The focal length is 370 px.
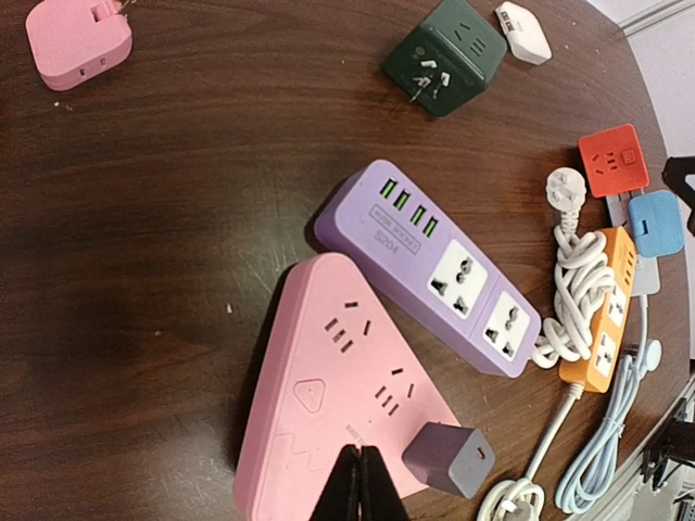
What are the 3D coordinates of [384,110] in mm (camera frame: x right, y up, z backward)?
(18, 105, -223)

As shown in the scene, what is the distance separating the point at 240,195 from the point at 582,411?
0.354 m

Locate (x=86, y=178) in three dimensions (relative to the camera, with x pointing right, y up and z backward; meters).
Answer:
(-0.138, 0.047, -0.147)

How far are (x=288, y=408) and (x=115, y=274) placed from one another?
0.106 m

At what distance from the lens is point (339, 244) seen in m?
0.178

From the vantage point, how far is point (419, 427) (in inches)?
6.96

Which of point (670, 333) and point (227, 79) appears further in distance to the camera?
point (670, 333)

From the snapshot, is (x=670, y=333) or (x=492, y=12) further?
(x=670, y=333)

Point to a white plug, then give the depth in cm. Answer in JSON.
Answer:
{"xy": [523, 30], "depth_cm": 28.2}

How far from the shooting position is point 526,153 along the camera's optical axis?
0.280m

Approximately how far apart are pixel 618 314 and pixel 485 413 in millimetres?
167

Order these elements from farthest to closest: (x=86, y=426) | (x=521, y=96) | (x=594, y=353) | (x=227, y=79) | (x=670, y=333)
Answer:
(x=670, y=333) > (x=521, y=96) > (x=594, y=353) > (x=227, y=79) > (x=86, y=426)

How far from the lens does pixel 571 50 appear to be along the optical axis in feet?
1.161

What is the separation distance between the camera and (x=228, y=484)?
165 mm

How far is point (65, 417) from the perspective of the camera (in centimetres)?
13.3

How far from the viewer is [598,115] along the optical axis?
359 mm

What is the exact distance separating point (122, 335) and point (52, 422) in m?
0.064

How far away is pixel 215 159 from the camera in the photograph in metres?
0.177
